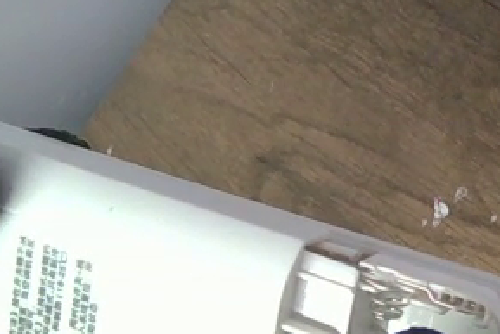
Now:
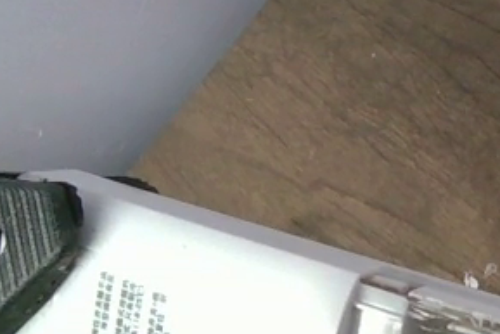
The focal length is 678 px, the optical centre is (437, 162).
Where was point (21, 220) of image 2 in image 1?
moved
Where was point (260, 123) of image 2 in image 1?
[218, 58]
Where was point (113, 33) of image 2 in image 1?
out of view
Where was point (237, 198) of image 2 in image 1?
[199, 138]
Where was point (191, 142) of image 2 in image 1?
[149, 84]
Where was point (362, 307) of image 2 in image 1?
moved
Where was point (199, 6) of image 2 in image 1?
out of view
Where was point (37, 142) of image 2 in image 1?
out of view
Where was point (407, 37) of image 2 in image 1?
out of view
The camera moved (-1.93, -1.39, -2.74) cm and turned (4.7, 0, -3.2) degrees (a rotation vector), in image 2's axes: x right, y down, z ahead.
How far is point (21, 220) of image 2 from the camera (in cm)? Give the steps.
Same point in image 1: it moved, so can't triangulate
Estimated depth ≈ 14.2 cm
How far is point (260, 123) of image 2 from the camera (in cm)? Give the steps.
Same point in image 1: (218, 58)
Lens distortion: small
With the camera's turn undone = (218, 58) rotated by (-4.7, 0, 3.2) degrees = (225, 102)
Shift in x = 225 - 260 = -35 px
Pixels from centre = 225 - 437 = -212 px
Depth = (focal length * move right - pixels from centre * move ahead) / shift = (678 * (-1.93) - (-212) * (-2.74)) / (-35) = (-1308.54 - 580.88) / (-35) = -1889.42 / (-35) = 54.0 cm
